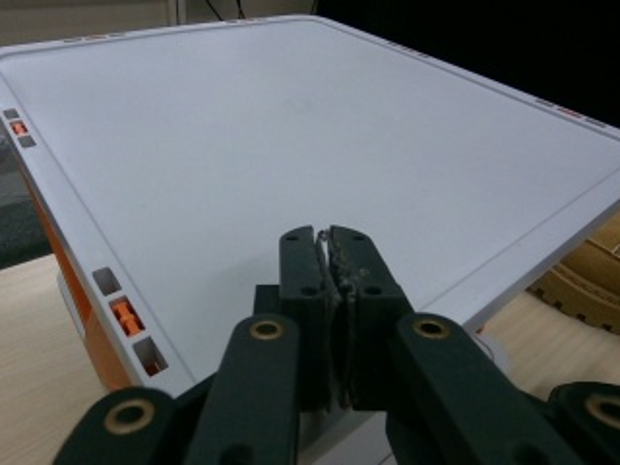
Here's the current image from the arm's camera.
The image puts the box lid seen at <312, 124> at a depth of 19 centimeters.
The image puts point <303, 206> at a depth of 14 centimeters.
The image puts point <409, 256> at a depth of 13 centimeters.
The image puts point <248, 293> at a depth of 11 centimeters.
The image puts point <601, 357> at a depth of 33 centimeters.
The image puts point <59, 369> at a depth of 26 centimeters.
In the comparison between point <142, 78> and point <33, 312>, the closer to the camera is point <142, 78>.
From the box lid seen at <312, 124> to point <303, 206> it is 6 centimeters.
